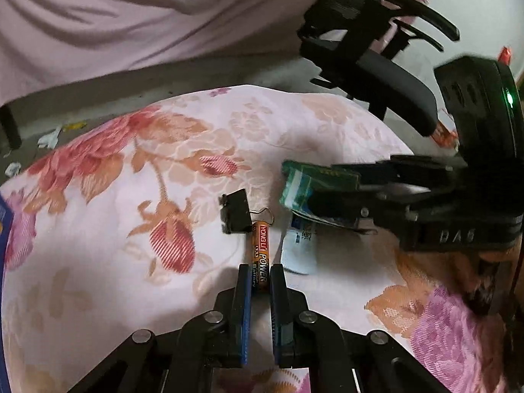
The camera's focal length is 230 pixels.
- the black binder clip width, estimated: 1.8 cm
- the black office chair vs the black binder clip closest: the black binder clip
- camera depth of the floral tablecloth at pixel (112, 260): 10.1 cm
